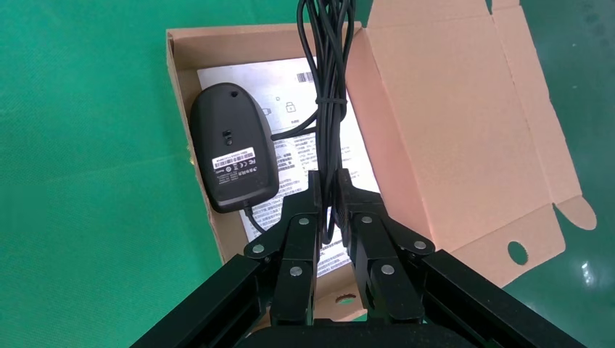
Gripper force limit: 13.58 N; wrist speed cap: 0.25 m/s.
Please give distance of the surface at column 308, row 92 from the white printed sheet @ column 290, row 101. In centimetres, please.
2.4

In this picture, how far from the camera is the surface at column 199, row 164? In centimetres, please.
23.5

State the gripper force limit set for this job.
The gripper force limit is 13.58 N.

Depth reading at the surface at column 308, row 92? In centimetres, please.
31.1

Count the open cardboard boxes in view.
One box.

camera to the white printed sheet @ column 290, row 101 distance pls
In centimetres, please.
30.1

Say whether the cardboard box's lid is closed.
No, it's open.

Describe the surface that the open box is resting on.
The box is resting on a smooth green surface.

